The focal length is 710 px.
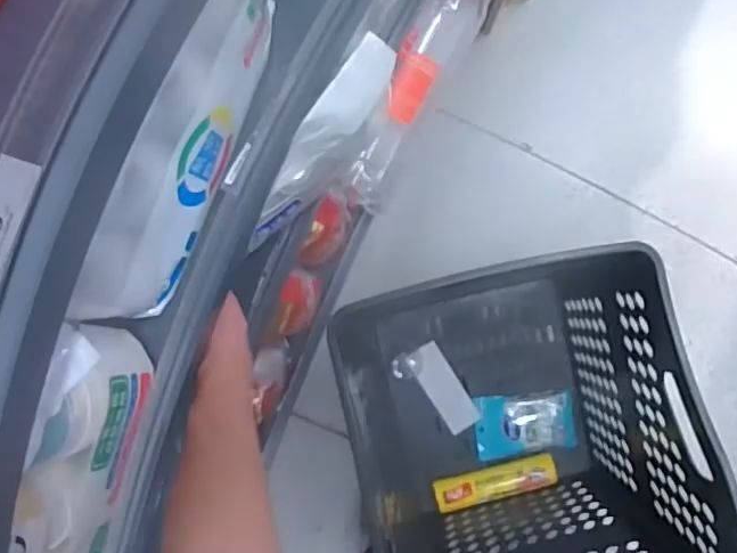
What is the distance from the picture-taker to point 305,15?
0.551 meters

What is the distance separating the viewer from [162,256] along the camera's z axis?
0.506 metres

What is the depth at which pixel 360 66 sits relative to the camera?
55.1 centimetres

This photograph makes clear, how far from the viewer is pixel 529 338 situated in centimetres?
119.3

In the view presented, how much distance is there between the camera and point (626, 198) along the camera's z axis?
1278 millimetres

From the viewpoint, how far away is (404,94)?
1.004m

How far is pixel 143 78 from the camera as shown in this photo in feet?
0.878

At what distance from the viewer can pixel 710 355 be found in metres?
1.252

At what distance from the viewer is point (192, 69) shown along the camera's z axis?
43.7 centimetres
